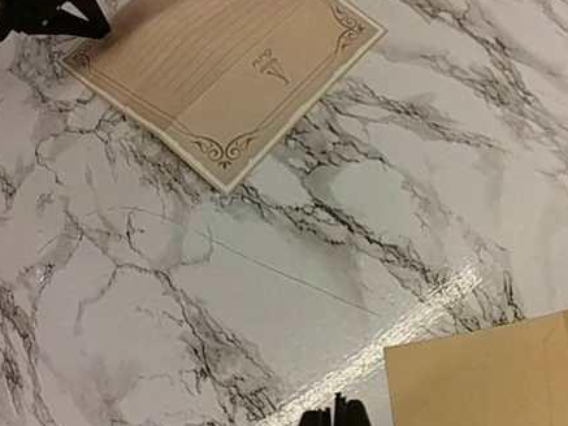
depth at the surface at (4,326) = 28 centimetres.
closer to viewer the surface at (234,352) vs the surface at (133,243) = The surface at (234,352).
viewer distance to the surface at (551,72) = 30 centimetres.
the surface at (4,326)–the surface at (321,131) distance = 27 centimetres.
depth at the surface at (389,48) = 33 centimetres.
